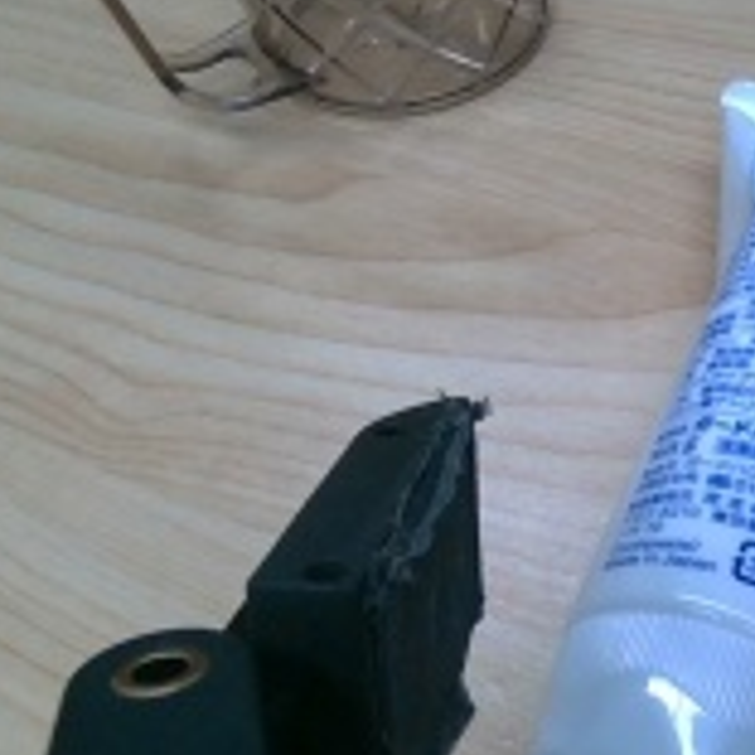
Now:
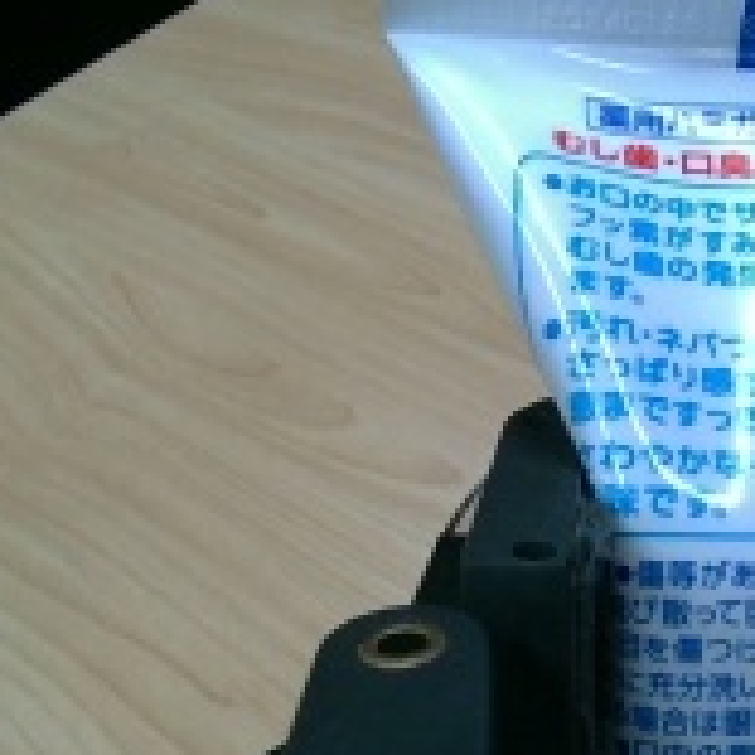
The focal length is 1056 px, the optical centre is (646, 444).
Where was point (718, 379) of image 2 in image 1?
moved
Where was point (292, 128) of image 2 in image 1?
out of view
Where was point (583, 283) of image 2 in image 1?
moved
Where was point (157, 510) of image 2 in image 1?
out of view
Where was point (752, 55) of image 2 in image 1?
moved
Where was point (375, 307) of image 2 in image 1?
out of view
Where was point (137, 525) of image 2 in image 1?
out of view
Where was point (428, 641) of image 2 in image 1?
on the gripper
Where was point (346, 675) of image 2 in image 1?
on the gripper
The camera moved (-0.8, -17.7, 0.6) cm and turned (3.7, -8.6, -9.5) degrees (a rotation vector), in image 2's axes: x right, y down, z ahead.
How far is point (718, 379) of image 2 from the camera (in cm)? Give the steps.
Match in image 1: it moved, so can't triangulate
Depth ≈ 8.5 cm
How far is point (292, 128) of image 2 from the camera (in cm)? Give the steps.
Match in image 1: out of view, so can't triangulate
Depth ≈ 47.6 cm
